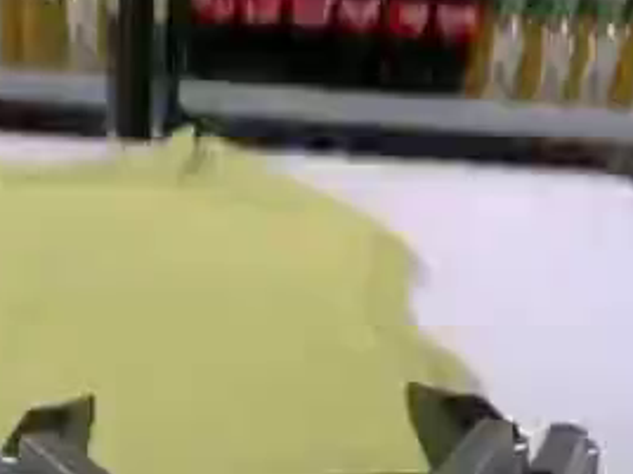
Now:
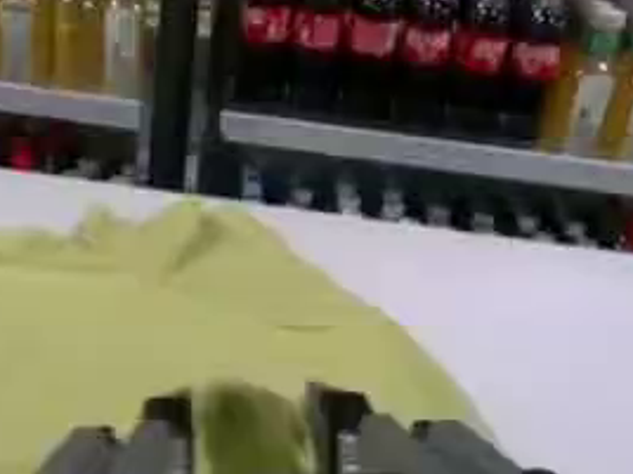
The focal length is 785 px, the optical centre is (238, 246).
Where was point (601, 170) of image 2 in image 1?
[518, 115]
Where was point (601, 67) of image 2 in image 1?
[512, 23]
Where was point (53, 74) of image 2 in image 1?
[20, 59]
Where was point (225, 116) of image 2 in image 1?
[183, 88]
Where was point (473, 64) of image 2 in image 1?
[401, 27]
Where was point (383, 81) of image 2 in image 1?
[322, 46]
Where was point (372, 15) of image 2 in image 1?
out of view
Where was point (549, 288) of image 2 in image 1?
[464, 197]
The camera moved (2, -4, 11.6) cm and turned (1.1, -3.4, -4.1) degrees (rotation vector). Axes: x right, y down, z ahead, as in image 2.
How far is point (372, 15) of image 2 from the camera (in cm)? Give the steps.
In image 1: out of view, so can't triangulate
Depth by eye ≈ 101.6 cm
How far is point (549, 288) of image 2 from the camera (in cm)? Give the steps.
In image 1: (464, 197)
Lens distortion: small
Without the rotation = (464, 197) rotated by (-1.1, 3.4, 4.1) degrees = (518, 230)
Disparity in y = 230 - 288 = -58 px
Pixels from centre = 230 - 246 = -16 px
Depth = (focal length × move down - pixels from centre × move ahead) / disparity = (785 × (-4) - (-16) × 11.6) / (-58) = (-3140 - (-185.6)) / (-58) = -2954.4 / (-58) = 50.9 cm
